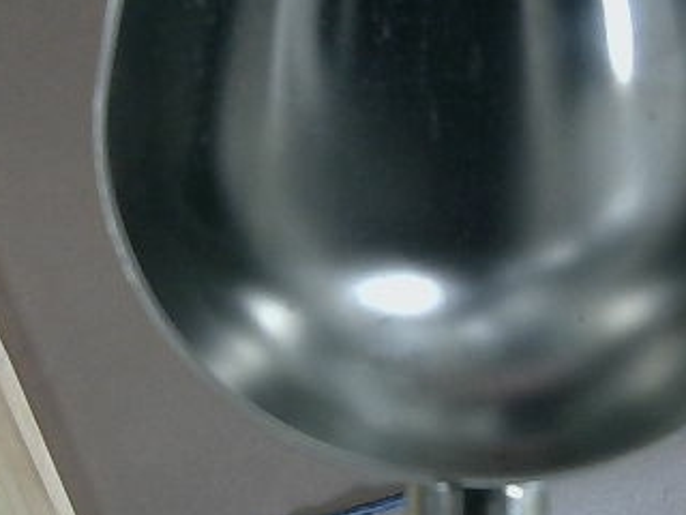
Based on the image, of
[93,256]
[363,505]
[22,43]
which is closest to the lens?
[22,43]

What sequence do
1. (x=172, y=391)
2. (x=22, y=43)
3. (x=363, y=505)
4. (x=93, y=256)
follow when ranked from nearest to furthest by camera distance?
(x=22, y=43), (x=93, y=256), (x=172, y=391), (x=363, y=505)

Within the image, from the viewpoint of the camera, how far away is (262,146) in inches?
5.88

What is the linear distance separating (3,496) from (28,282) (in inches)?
3.34

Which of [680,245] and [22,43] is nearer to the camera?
[680,245]

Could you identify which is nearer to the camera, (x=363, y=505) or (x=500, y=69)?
(x=500, y=69)

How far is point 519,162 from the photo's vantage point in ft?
0.48

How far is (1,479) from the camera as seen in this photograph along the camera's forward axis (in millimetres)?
378

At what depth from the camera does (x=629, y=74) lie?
15.4 centimetres

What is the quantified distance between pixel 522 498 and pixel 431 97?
6.2cm

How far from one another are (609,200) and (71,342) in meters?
0.27

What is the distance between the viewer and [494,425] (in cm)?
12.9

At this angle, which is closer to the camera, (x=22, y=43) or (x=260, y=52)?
(x=260, y=52)

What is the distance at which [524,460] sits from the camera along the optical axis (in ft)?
0.41

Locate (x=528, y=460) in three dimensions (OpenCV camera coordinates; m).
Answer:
(0.024, 0.026, 0.125)

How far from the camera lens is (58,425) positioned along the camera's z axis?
0.39 m

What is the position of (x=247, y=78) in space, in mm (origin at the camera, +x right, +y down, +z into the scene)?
(-14, -27, 152)

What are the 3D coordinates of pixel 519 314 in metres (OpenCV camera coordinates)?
(0.026, 0.008, 0.142)

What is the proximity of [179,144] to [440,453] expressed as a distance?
2.39 inches

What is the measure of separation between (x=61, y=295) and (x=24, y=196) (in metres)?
0.04

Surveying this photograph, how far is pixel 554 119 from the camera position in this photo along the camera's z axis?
0.494ft

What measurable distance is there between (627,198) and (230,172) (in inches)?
2.36

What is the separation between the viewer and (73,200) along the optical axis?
35.6cm
